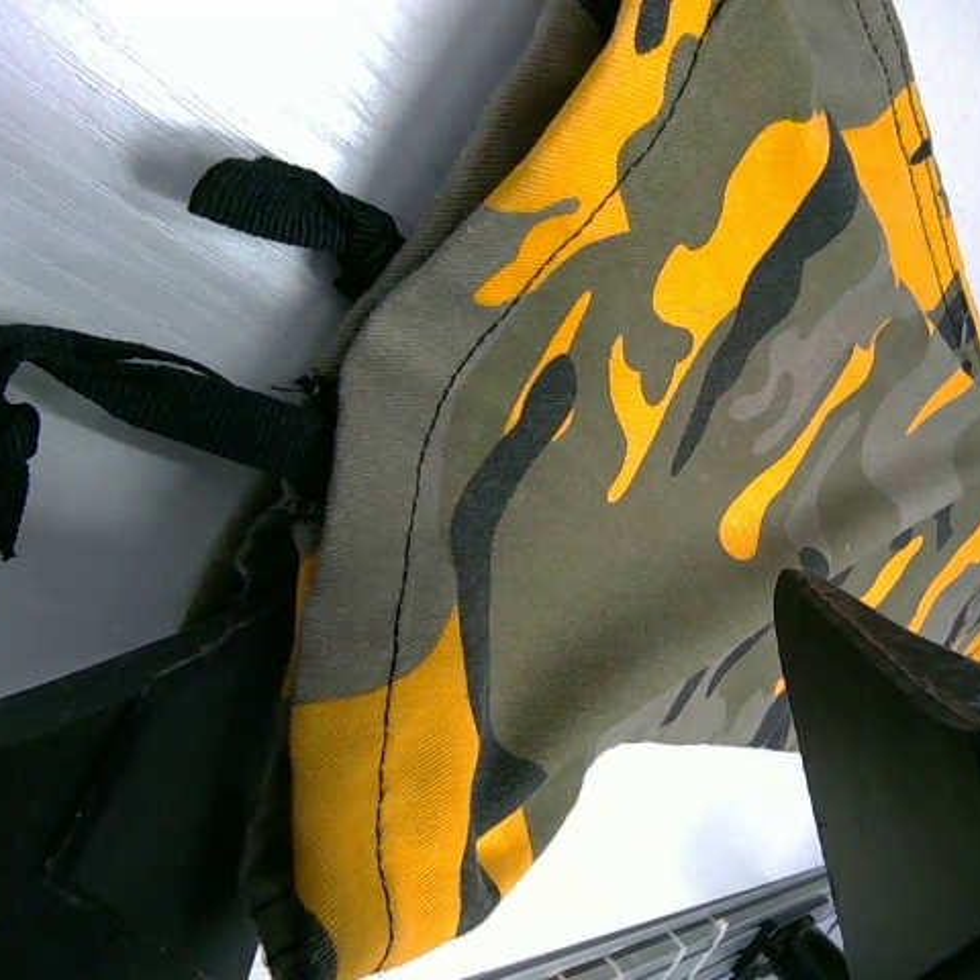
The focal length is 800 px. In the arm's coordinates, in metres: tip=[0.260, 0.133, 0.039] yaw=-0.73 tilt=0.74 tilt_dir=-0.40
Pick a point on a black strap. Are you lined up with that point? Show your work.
Black strap: pixel (268, 199)
Where the gripper would land, going straight down: (504, 545)
Error right in the image ≈ -0.027 m
Error up in the image ≈ 0.071 m
Image right, in the arm's axes = (cos(yaw), sin(yaw)) = (cos(-0.73), sin(-0.73)) = (0.745, -0.667)
Image up, in the arm's axes = (-sin(yaw), cos(yaw)) = (0.667, 0.745)
Move = error right · image right + error up · image up = -0.027 · (0.745, -0.667) + 0.071 · (0.667, 0.745) = (0.027, 0.071) m
Goal = tip + move = (0.260, 0.133) + (0.027, 0.071) = (0.287, 0.204) m
Distance to move = √(0.027² + 0.071²) = 0.076 m
Lined up (within 0.02 m)? 0.076 ≥ 0.02, so no
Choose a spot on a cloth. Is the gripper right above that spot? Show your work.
Cloth: pixel (668, 366)
Where the gripper would land, going straight down: (504, 545)
Error right in the image ≈ 0.053 m
Error up in the image ≈ 0.017 m
Image right, in the arm's axes = (cos(yaw), sin(yaw)) = (cos(-0.73), sin(-0.73)) = (0.745, -0.667)
Image up, in the arm's axes = (-sin(yaw), cos(yaw)) = (0.667, 0.745)
Move = error right · image right + error up · image up = 0.053 · (0.745, -0.667) + 0.017 · (0.667, 0.745) = (0.051, -0.023) m
Goal = tip + move = (0.260, 0.133) + (0.051, -0.023) = (0.311, 0.110) m
Distance to move = √(0.051² + (-0.023)²) = 0.056 m
Lined up (within 0.02 m)? 0.056 ≥ 0.02, so no
